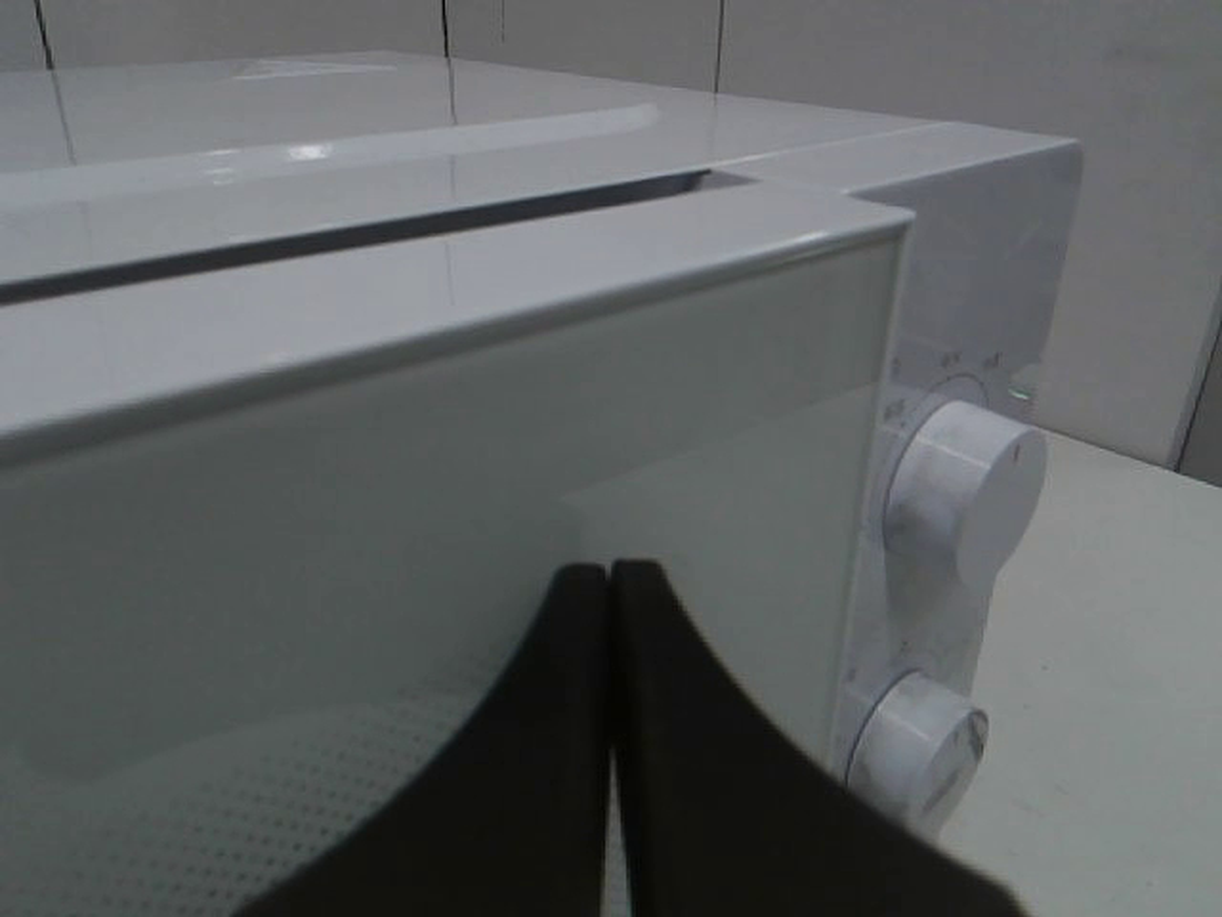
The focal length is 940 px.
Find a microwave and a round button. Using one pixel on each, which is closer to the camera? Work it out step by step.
Microwave: pixel (405, 354), depth ≈ 9.7 cm
Round button: pixel (969, 472), depth ≈ 19.8 cm
Comparison: 9.7 < 19.8
Answer: microwave
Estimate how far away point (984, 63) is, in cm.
61.0
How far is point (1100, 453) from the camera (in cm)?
65.2
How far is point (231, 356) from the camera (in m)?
0.090
